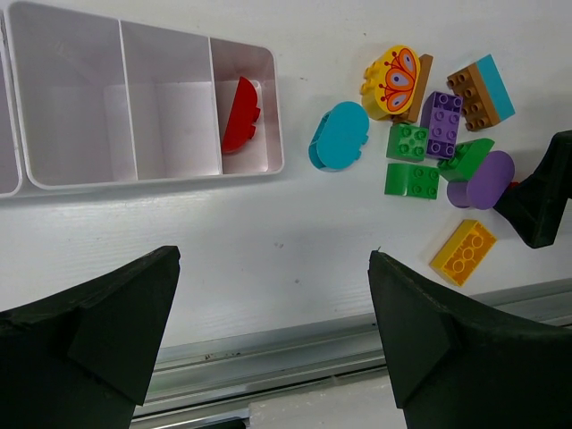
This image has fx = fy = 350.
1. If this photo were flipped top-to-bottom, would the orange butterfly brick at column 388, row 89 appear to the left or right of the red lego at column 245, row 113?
right
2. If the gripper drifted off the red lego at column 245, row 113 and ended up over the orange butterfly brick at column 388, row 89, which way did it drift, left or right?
right
